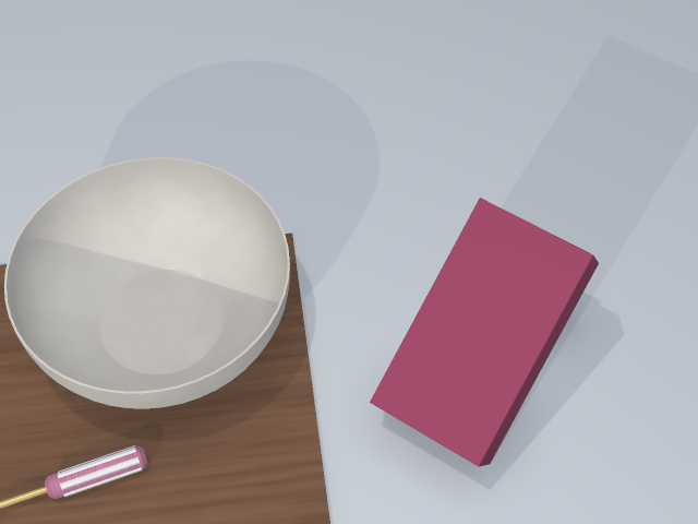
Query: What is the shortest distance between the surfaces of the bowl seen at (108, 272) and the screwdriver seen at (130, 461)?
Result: 0.028 m
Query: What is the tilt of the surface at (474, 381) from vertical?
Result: 59°
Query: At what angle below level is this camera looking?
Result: 56°
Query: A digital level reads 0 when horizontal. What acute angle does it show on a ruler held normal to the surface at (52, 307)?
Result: 48°
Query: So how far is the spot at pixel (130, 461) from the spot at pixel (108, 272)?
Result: 0.166 m
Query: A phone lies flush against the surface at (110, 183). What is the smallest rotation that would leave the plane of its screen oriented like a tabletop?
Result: 81°
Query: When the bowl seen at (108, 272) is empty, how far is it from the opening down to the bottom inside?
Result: 0.073 m
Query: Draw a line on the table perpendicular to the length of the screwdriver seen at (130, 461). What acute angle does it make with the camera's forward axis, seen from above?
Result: 21°
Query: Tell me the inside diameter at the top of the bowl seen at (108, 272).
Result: 0.200 m
